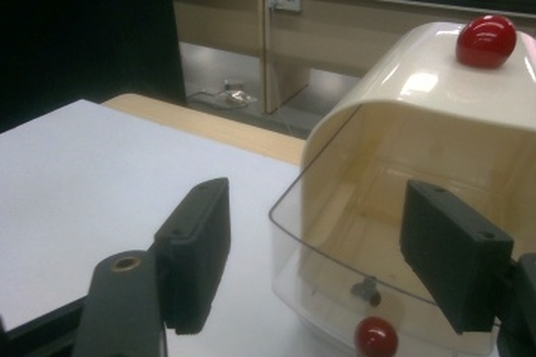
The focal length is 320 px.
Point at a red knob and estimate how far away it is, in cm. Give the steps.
Position in the image: (375, 336)
Edges: (355, 336), (396, 336)
Size in the image = 396 - 355 = 41 px
Real size ≈ 1.6 cm
Distance = focal length × real size / size in the image = 320 × 1.6 / 41 = 12.5 cm
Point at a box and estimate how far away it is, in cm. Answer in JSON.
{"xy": [448, 149], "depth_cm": 27.3}
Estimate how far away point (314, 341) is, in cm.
27.1
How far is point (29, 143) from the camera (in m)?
0.48
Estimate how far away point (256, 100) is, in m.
1.98
